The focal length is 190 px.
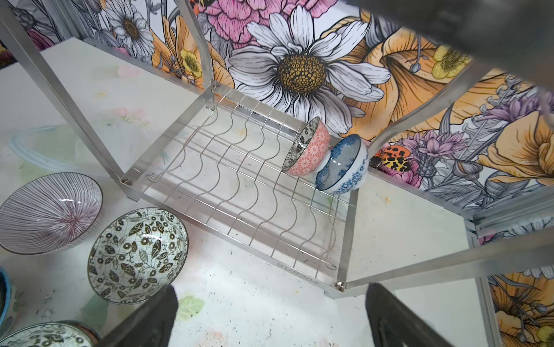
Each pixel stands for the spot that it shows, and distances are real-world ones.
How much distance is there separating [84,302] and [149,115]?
347mm

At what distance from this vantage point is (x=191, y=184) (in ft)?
1.254

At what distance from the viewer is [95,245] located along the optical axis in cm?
25.2

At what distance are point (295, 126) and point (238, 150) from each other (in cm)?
13.8

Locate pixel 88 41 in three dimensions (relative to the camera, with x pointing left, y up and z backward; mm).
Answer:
(517, 376, -548)

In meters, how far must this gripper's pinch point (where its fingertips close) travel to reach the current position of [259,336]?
0.252

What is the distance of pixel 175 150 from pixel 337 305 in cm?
41.7

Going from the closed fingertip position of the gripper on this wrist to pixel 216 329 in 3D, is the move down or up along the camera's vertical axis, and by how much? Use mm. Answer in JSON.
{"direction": "down", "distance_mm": 147}

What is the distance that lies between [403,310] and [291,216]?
0.320 meters

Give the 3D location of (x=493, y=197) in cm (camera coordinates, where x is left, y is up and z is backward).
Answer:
(-53.1, -3.1, -46.3)

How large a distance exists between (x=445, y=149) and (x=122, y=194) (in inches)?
25.83

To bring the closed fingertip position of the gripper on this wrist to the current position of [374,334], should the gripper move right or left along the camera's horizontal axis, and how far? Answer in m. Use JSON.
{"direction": "right", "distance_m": 0.045}

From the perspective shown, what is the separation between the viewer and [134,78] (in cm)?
48.9

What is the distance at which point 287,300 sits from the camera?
0.318m

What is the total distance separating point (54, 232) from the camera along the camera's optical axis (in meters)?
0.286

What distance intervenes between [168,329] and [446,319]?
48.6 cm

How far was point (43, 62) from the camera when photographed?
0.164 meters

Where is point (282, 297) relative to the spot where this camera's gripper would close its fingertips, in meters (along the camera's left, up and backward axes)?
(-0.019, -0.124, -0.224)

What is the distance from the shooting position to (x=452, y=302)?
37.1 cm

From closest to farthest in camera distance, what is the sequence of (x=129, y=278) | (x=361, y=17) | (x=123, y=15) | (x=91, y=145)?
(x=91, y=145)
(x=129, y=278)
(x=361, y=17)
(x=123, y=15)

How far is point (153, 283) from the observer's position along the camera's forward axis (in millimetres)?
277

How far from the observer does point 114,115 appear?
425 mm

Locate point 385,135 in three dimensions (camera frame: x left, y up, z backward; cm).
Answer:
(-20.9, 8.2, -35.5)

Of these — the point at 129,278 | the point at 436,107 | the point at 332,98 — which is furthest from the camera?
the point at 332,98

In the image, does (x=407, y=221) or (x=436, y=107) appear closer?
(x=436, y=107)

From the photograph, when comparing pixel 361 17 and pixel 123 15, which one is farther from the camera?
pixel 123 15

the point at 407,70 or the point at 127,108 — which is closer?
the point at 407,70
